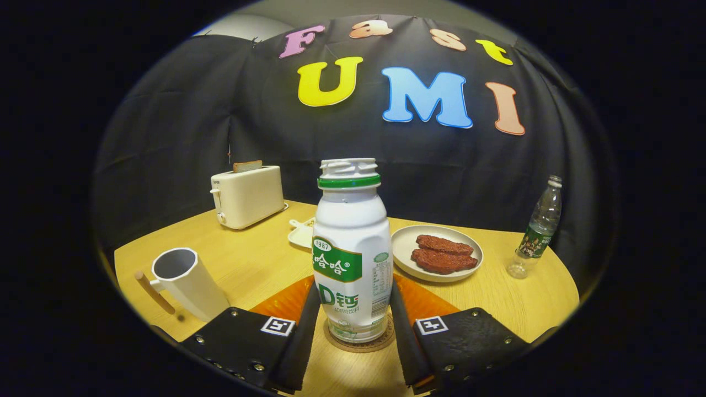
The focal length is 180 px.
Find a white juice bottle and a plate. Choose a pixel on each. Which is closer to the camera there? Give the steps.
White juice bottle: pixel (351, 244), depth ≈ 9.9 cm
Plate: pixel (405, 244), depth ≈ 39.8 cm
Comparison: 9.9 < 39.8
Answer: white juice bottle
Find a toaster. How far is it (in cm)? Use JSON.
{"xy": [246, 192], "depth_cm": 48.0}
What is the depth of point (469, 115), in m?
0.523
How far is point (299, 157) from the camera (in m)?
0.825
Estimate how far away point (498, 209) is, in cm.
60.4
